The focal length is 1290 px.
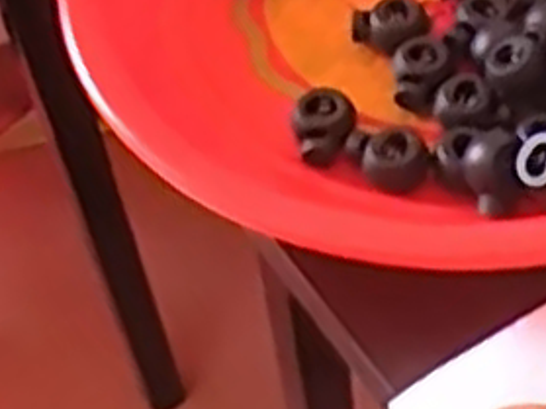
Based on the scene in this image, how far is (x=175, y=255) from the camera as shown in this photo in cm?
122.5

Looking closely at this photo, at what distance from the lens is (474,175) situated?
1.098 feet

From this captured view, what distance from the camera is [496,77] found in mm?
351

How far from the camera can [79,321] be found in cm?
122.8

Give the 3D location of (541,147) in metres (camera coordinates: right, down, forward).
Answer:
(0.067, -0.014, 0.321)

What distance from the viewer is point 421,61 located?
366 millimetres

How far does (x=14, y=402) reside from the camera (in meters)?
1.231

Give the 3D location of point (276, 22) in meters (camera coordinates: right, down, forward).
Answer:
(0.001, -0.055, 0.396)

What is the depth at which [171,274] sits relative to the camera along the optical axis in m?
1.207

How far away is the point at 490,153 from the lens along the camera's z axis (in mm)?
332

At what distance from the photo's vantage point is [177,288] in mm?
1205

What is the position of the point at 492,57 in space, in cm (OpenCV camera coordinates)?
(6.0, -4.1, 35.3)
